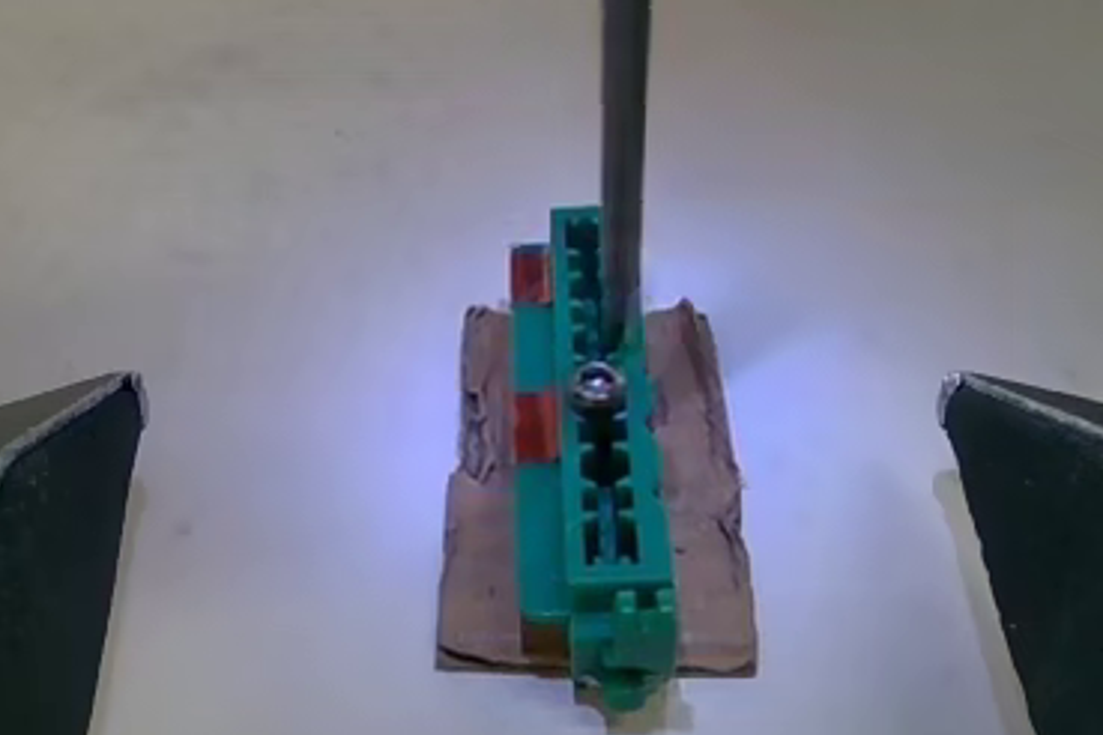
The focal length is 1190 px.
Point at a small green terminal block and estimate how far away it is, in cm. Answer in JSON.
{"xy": [590, 515], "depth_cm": 9.7}
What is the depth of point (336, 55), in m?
0.16
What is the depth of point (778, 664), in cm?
10.1
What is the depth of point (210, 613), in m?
0.11
